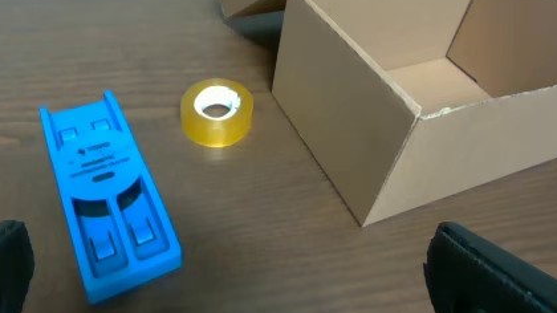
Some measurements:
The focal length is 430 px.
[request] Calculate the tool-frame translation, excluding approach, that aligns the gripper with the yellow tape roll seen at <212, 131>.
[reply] The sideways and vertical offset from the gripper's axis to the yellow tape roll seen at <212, 131> is 0.9 cm left and 8.8 cm down.
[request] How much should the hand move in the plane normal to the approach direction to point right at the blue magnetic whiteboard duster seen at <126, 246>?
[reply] The sideways and vertical offset from the gripper's axis to the blue magnetic whiteboard duster seen at <126, 246> is 5.2 cm left and 10.3 cm down.
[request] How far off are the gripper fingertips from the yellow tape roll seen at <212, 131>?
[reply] The distance separating the yellow tape roll seen at <212, 131> from the fingertips is 21.3 cm.
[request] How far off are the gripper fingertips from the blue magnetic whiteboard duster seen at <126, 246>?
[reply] The distance separating the blue magnetic whiteboard duster seen at <126, 246> from the fingertips is 15.2 cm.
